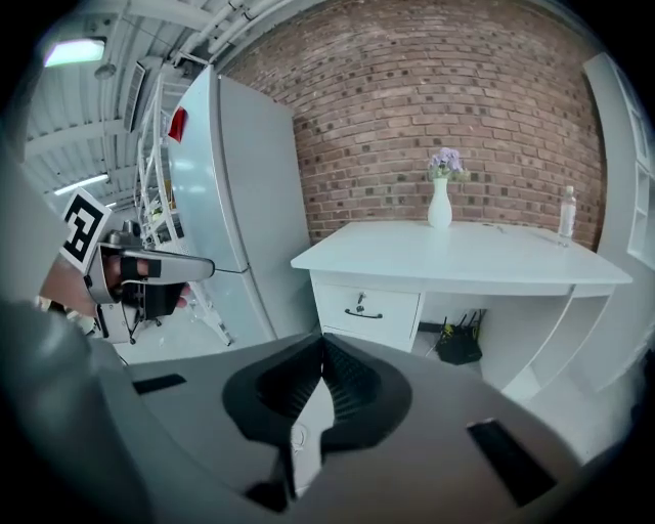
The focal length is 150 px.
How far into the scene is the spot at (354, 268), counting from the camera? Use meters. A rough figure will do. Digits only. 0.34
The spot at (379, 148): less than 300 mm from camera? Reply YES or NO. NO
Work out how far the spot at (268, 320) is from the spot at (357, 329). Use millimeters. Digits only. 435
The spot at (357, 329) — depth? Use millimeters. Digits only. 485
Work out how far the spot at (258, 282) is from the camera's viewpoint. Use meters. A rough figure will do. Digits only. 0.63
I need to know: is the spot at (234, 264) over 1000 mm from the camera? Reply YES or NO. NO
